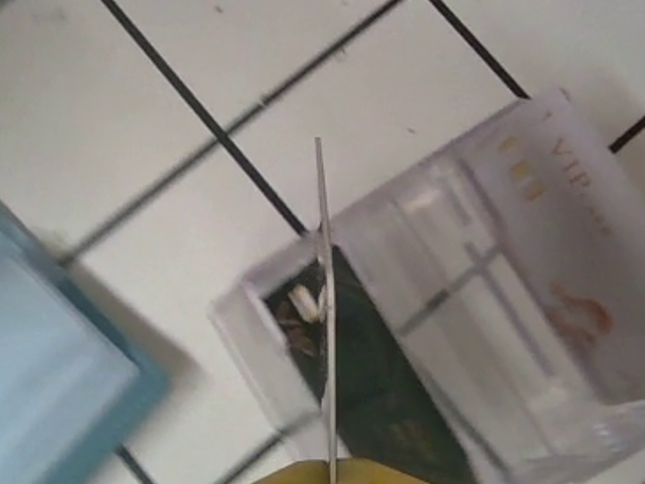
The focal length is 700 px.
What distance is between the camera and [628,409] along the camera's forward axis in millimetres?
252

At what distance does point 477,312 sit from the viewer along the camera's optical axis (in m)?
0.26

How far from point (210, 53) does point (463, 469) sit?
0.580 feet

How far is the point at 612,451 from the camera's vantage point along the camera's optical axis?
0.809 ft

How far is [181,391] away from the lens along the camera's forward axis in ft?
0.82

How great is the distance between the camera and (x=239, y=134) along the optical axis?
266 millimetres

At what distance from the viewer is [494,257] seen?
26.0 centimetres

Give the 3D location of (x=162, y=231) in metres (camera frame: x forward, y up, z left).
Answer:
(0.259, 0.004, 0.060)

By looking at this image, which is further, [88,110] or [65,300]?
[88,110]

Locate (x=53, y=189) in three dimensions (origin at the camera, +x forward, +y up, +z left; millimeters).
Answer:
(261, 20, 101)

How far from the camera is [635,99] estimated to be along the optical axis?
0.27 meters

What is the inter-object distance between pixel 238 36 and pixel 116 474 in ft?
0.56

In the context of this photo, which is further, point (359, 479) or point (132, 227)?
point (132, 227)

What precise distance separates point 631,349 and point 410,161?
0.345 feet

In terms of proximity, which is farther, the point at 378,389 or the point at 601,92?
the point at 601,92

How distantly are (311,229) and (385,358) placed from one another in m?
0.07

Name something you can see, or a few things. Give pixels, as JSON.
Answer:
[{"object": "card", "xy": [324, 291]}]

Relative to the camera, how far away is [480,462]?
0.25 m
